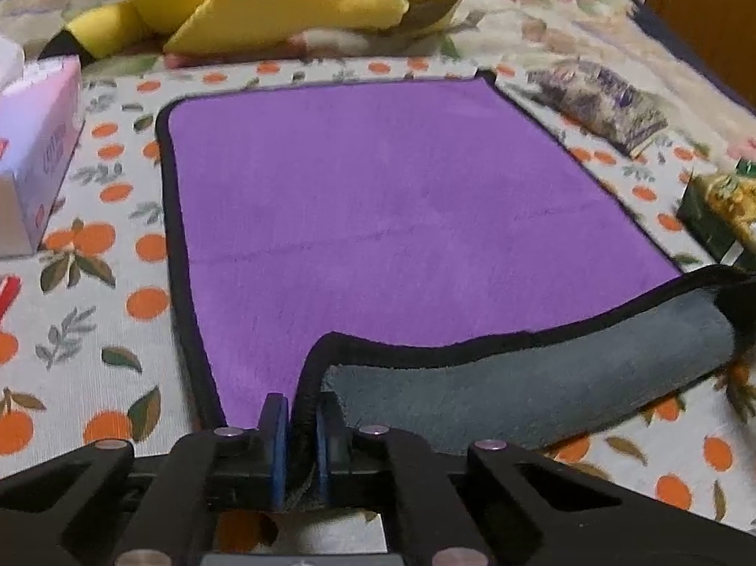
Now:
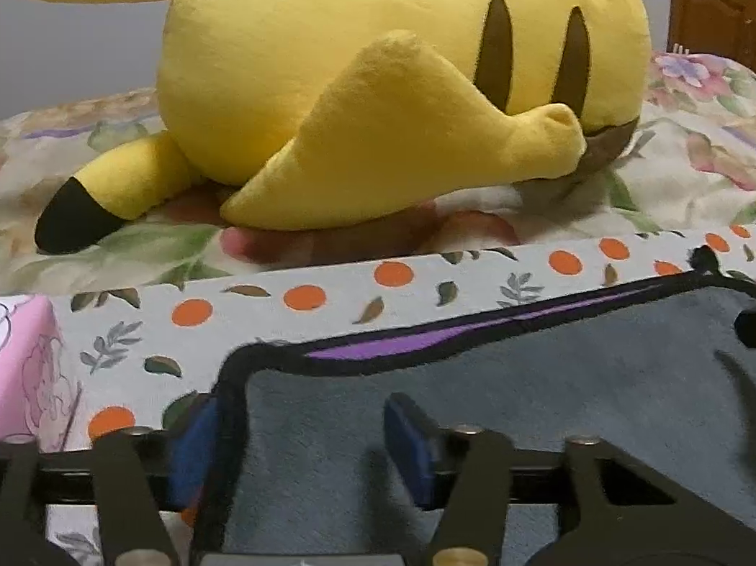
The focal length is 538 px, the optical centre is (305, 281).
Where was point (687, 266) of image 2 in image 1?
[470, 76]
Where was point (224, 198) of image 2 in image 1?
[164, 42]
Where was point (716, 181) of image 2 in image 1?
[536, 47]
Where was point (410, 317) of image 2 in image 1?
[273, 85]
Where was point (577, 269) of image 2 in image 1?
[386, 71]
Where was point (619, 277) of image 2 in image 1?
[414, 77]
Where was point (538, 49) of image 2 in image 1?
out of view
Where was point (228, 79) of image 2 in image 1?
out of view
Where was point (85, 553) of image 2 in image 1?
[91, 172]
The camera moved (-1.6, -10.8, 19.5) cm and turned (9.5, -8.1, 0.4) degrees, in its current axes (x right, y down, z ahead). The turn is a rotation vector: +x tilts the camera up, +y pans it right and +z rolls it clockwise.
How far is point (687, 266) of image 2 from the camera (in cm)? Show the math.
Same point in image 1: (470, 76)
Lens distortion: too large to triangulate
Depth ≈ 27.4 cm
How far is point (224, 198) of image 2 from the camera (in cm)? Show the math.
Same point in image 1: (164, 42)
Lens distortion: too large to triangulate
Depth ≈ 39.1 cm
